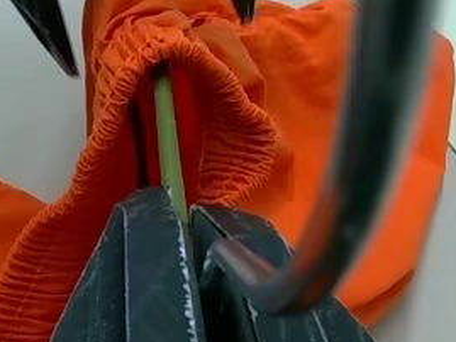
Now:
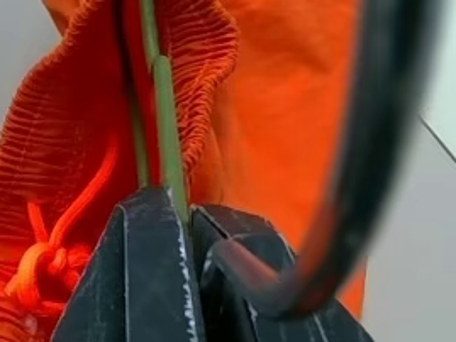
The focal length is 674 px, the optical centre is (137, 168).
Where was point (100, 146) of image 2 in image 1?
hidden
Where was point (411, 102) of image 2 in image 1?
on the gripper
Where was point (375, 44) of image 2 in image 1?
on the gripper
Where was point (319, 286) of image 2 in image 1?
on the gripper
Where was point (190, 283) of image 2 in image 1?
on the gripper
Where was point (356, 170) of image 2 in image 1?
on the gripper
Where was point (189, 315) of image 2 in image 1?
on the gripper
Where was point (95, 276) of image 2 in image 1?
on the gripper
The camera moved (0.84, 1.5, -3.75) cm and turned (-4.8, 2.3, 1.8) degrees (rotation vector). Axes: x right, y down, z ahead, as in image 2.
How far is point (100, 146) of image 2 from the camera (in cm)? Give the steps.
In image 1: hidden, so can't triangulate
Estimated depth ≈ 14.7 cm
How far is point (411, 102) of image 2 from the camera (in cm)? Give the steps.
In image 1: it moves with the camera, so can't triangulate
Estimated depth ≈ 5.3 cm
